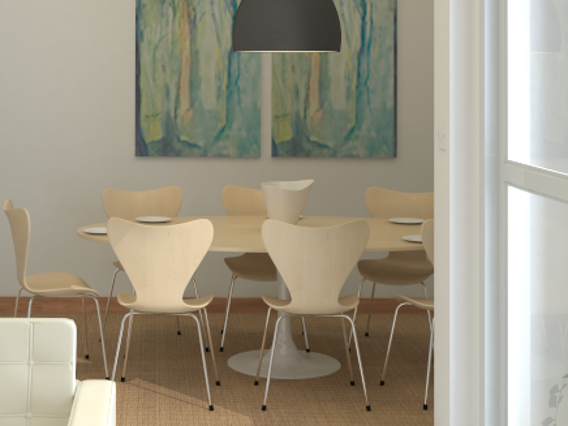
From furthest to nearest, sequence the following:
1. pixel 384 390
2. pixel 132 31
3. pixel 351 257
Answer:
pixel 132 31 → pixel 384 390 → pixel 351 257

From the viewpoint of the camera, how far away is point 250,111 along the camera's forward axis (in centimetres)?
764

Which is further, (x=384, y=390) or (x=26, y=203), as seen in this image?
(x=26, y=203)

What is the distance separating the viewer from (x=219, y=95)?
760 centimetres

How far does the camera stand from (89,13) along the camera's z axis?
746 centimetres

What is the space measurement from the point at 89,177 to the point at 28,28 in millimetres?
1074

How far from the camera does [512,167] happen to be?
14.2ft

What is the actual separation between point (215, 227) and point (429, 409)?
5.07ft

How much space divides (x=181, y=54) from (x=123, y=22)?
1.45 ft

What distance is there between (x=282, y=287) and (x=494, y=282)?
6.76 feet

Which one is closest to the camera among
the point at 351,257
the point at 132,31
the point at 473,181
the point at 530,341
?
the point at 530,341

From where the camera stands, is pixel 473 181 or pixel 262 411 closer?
pixel 473 181

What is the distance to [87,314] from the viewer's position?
7630mm

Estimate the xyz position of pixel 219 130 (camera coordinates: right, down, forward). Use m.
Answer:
(-0.42, -0.54, 7.63)

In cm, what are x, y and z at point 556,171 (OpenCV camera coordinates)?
(89, -14, 391)

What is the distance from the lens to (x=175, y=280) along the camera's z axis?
5569mm

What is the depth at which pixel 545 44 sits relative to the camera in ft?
13.0

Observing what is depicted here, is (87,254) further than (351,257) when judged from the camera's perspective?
Yes

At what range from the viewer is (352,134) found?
7.73m

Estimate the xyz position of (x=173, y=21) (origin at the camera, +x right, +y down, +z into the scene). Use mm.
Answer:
(-719, -1255, 7507)

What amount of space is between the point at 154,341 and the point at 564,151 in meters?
3.66

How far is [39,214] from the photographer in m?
7.59

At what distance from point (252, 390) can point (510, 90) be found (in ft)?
7.64
